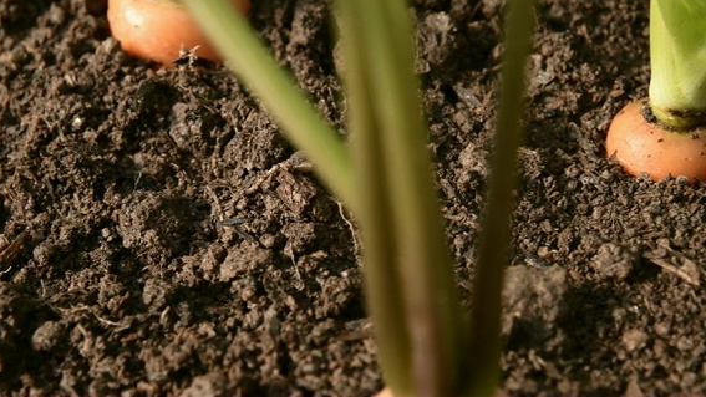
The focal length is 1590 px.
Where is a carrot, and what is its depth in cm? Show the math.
Pixel: (166, 16)
Opposite edges: (108, 25), (249, 4)
Size in the image = √((249 − 108)² + (25 − 4)²) = 143 px
True size ≈ 3.5 cm
Depth = focal length × true size ÷ size in the image = 1590 × 3.5 ÷ 143 = 38.9 cm
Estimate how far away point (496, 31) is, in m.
0.396
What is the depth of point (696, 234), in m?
0.342
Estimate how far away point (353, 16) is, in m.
0.256
